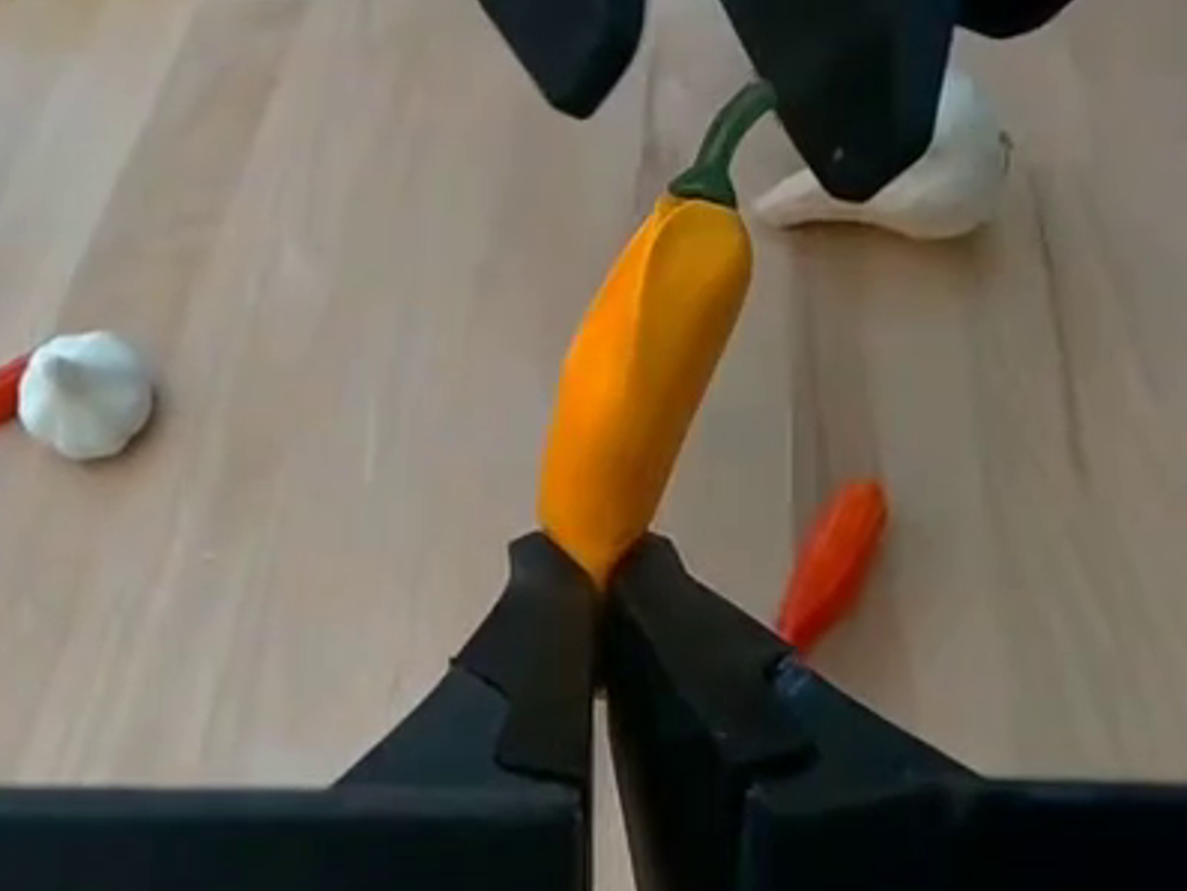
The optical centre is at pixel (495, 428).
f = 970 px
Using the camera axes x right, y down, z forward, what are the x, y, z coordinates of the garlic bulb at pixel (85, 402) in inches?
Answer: -4.5, -0.3, 10.7
